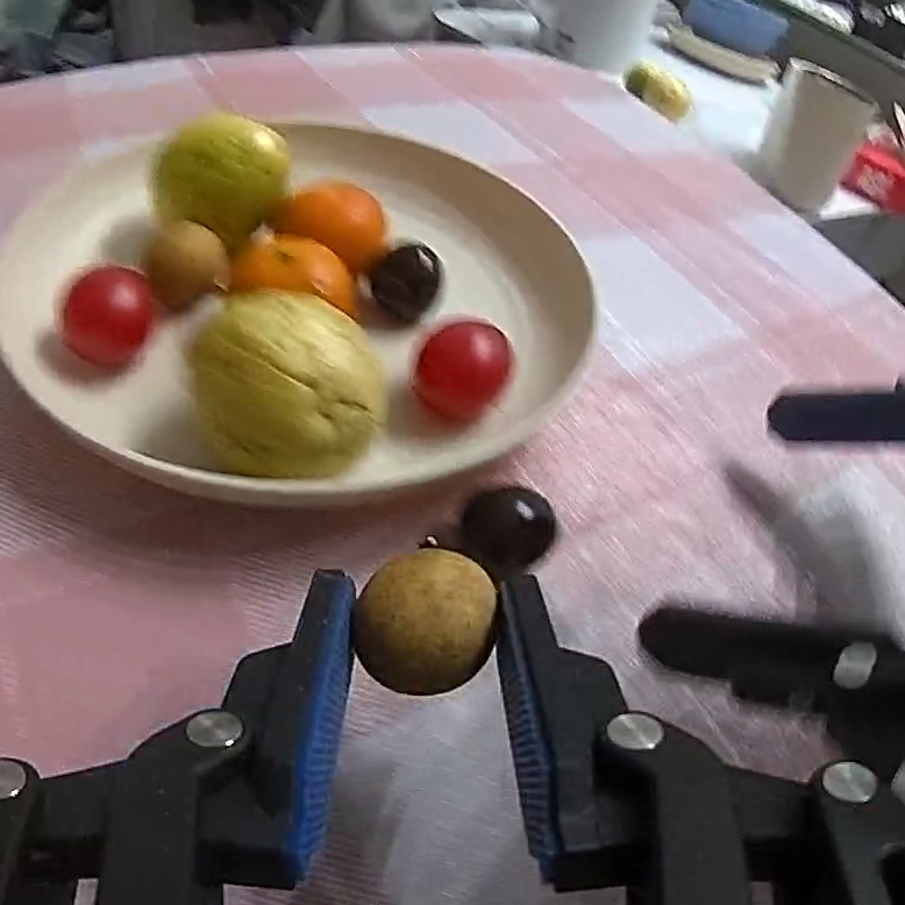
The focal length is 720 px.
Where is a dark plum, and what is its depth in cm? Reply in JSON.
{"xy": [506, 524], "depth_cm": 16.4}
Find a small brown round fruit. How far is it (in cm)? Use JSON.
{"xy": [425, 625], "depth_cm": 10.6}
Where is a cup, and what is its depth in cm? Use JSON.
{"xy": [824, 134], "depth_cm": 60.7}
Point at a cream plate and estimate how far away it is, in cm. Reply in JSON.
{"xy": [539, 239], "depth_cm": 25.6}
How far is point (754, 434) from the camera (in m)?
0.233
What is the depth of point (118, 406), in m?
0.182
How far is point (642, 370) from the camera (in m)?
0.245
